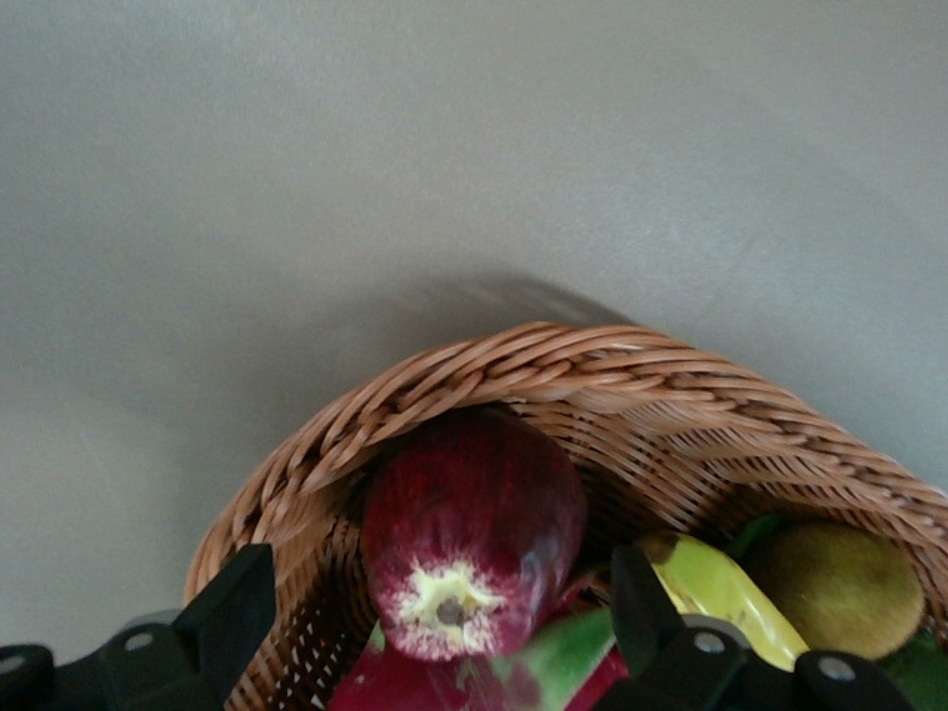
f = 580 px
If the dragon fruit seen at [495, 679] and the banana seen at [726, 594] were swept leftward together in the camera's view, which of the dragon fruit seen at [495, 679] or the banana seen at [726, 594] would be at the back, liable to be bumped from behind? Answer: The banana.
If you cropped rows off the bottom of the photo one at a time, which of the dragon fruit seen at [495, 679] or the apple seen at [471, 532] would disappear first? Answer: The dragon fruit.
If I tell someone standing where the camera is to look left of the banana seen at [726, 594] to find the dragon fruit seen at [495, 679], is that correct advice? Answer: Yes.
